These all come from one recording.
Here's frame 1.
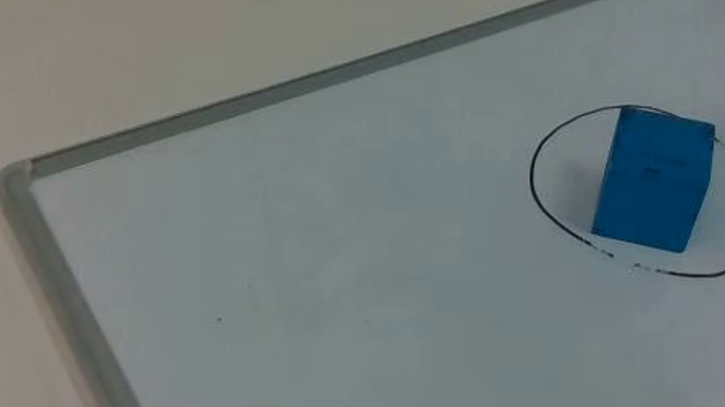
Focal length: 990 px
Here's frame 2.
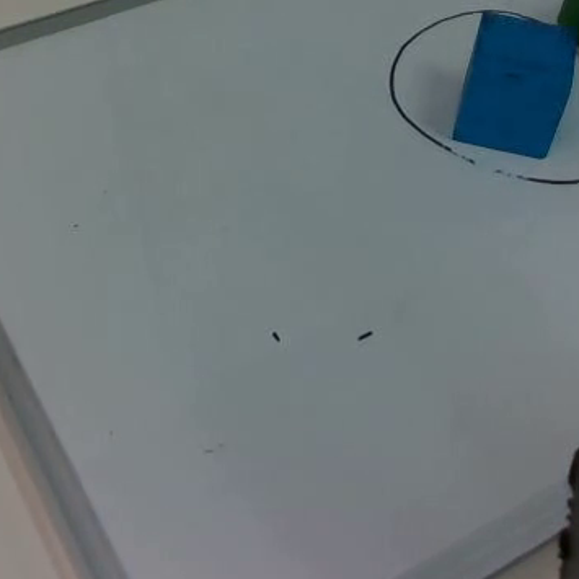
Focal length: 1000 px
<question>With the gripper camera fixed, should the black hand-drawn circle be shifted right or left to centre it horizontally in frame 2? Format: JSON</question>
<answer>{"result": "left"}</answer>
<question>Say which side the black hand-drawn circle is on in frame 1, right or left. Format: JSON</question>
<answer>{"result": "right"}</answer>
